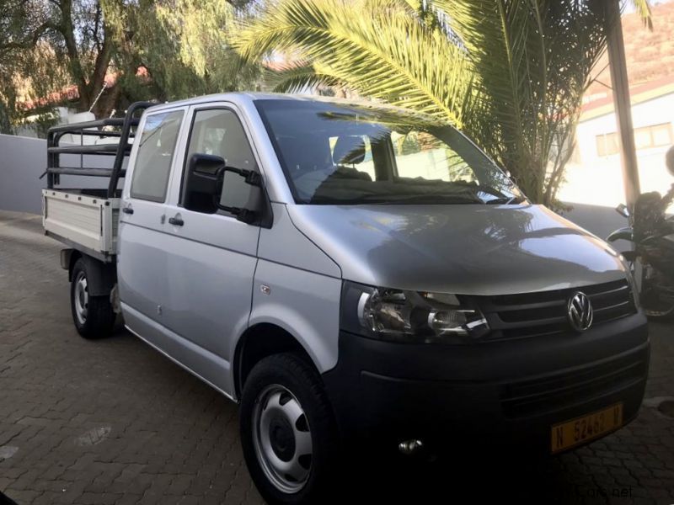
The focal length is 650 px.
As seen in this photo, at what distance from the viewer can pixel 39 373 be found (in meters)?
5.00

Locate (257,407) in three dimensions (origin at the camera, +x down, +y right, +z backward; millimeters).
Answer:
(743, -381, -3084)

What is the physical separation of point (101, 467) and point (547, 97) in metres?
5.03

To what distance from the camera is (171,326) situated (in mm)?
3980

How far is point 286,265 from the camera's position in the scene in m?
2.93

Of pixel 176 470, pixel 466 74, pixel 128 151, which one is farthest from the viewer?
pixel 466 74

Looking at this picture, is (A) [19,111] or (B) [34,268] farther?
(A) [19,111]

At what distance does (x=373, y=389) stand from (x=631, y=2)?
5.52 meters

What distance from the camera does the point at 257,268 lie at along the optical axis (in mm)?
3100

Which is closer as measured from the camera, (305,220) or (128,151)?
(305,220)

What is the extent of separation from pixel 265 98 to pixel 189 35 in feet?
53.7

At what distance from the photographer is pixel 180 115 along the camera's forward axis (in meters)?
4.23

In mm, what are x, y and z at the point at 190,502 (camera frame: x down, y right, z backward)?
(1224, -714, -3150)

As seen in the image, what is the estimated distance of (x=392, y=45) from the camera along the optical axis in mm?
6617

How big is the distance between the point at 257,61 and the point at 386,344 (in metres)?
6.57

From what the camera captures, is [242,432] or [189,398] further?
[189,398]

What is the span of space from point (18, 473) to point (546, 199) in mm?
5327

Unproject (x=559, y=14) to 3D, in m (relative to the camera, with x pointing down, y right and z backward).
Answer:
(-2.20, 2.06, -5.97)

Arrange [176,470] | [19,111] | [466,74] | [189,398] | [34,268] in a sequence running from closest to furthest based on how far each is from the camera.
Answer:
[176,470] → [189,398] → [466,74] → [34,268] → [19,111]

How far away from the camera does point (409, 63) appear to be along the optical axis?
6617 millimetres

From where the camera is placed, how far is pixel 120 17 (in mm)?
18531

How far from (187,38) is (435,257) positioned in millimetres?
17831

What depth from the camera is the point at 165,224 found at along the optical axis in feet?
13.2
